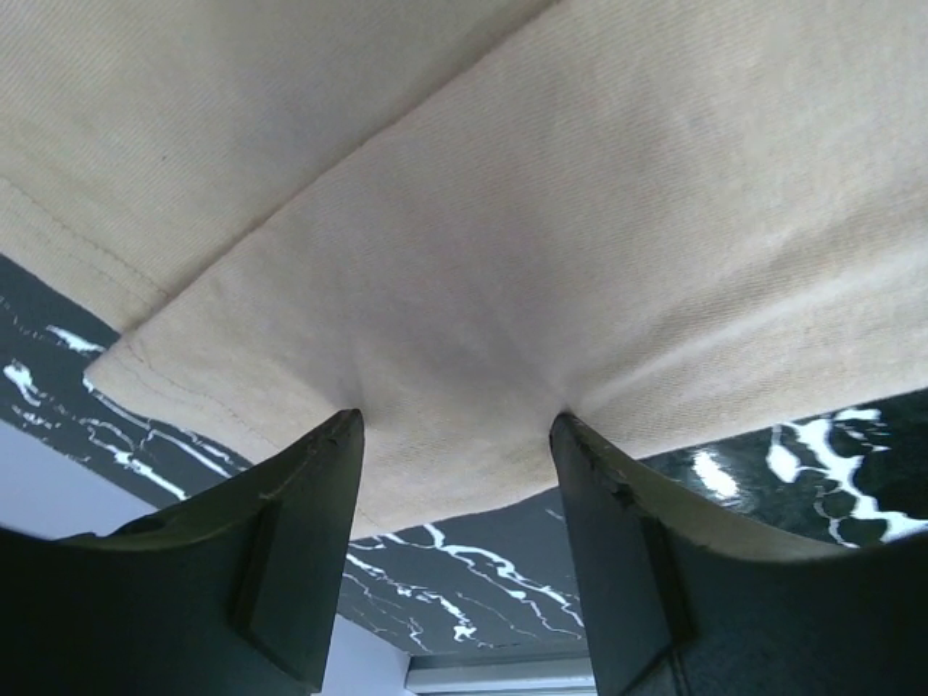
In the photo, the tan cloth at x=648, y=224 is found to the right of the gripper.
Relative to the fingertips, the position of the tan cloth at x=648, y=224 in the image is higher.
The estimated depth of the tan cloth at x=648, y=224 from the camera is 108 mm.
